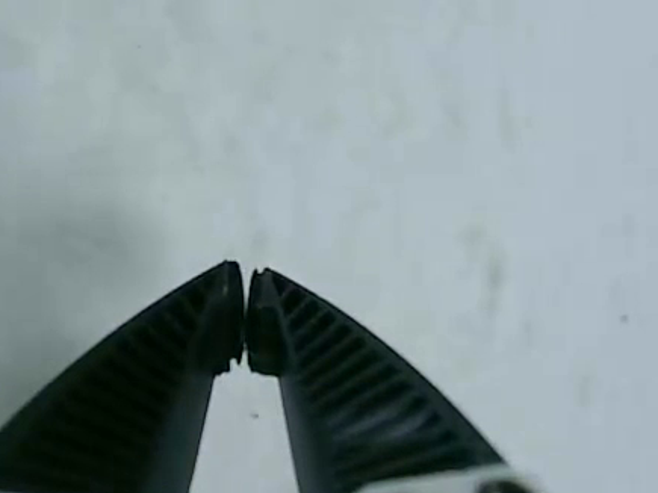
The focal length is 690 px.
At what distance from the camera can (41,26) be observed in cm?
14.7

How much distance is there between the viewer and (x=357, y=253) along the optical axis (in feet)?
0.59

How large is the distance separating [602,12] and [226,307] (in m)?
0.18

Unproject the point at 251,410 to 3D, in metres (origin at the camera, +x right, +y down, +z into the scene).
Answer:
(-0.018, 0.039, 0.164)

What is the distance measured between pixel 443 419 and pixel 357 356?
0.02 metres

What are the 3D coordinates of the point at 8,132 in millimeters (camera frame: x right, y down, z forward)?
(-69, -24, 142)

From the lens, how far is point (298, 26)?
177 mm

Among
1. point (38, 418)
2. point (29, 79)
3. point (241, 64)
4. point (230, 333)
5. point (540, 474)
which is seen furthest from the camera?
point (540, 474)

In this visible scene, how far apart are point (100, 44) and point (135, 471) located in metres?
0.10

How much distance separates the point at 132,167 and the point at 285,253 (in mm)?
43

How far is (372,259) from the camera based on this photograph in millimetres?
183

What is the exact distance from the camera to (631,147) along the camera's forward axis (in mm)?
230

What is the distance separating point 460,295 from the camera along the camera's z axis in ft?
0.64

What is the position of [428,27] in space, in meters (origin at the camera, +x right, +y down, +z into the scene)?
(0.029, -0.063, 0.196)

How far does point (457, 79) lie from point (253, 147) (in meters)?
0.07

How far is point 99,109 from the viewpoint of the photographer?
0.15 meters

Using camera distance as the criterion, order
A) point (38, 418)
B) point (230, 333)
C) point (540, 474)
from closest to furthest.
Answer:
point (38, 418) < point (230, 333) < point (540, 474)

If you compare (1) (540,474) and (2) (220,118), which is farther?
(1) (540,474)

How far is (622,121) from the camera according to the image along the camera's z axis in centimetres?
22.9

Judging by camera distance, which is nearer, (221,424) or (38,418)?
(38,418)

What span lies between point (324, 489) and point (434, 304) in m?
0.11

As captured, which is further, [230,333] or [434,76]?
[434,76]

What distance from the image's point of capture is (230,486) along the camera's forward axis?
16.1 cm
